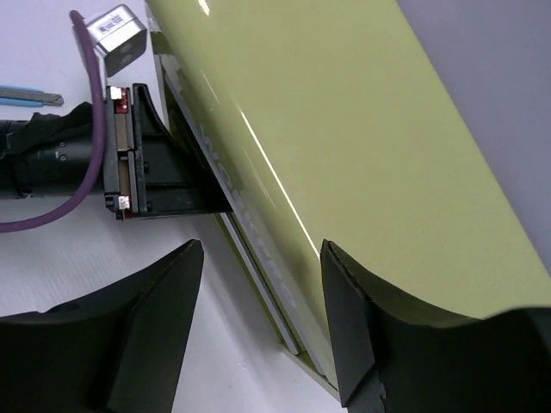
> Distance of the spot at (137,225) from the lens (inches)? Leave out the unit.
13.6
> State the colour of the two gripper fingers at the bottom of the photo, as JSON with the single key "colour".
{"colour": "black"}
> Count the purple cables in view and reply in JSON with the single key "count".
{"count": 1}
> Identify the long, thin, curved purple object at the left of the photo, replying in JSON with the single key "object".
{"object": "cable"}
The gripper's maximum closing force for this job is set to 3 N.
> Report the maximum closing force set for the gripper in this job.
3 N
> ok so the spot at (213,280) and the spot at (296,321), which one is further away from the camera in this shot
spot at (213,280)
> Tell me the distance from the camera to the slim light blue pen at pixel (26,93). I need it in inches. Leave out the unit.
13.3
